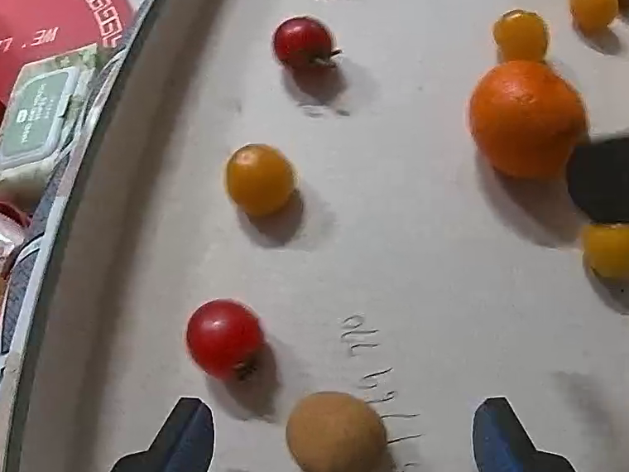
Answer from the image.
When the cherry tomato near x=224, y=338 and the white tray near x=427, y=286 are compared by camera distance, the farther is the white tray.
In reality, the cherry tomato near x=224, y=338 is 20 millimetres wide.
